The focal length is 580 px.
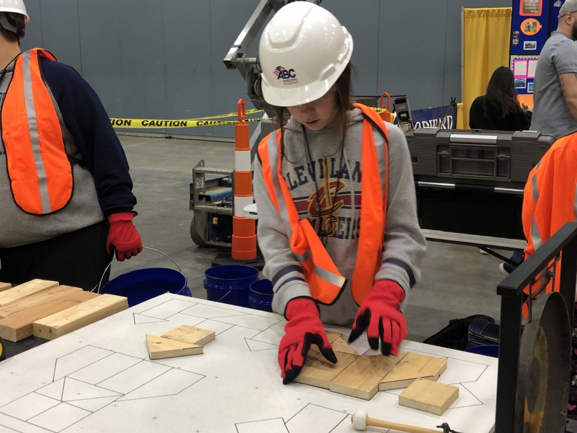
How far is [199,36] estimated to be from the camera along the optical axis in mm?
11438

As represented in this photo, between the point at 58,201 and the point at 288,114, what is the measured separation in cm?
103

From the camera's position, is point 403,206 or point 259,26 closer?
point 403,206

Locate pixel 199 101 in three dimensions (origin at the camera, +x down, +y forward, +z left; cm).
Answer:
(-233, 1176, 179)

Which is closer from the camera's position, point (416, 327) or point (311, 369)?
point (311, 369)

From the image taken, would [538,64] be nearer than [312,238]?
No

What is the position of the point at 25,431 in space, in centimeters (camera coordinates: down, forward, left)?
(44, 120, 54)

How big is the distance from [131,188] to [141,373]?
3.82ft

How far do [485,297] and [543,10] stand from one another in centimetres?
384

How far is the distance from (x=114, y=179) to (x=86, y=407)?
1202 millimetres

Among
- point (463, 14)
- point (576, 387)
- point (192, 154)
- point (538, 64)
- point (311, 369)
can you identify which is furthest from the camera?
point (192, 154)

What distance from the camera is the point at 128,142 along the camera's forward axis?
1212 cm

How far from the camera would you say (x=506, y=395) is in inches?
37.1

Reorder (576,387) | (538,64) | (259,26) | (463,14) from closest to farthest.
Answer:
(576,387) → (538,64) → (259,26) → (463,14)

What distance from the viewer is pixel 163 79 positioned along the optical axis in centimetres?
1210

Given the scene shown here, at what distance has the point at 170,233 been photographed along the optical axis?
19.1ft

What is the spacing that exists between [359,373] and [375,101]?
13.0ft

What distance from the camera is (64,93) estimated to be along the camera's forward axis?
2.27m

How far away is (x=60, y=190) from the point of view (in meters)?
2.24

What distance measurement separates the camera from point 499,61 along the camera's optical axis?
27.0 ft

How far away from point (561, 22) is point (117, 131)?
1111 cm

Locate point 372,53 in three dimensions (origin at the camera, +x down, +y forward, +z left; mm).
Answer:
(-2749, 9820, -1423)

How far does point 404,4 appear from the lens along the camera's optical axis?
30.7ft
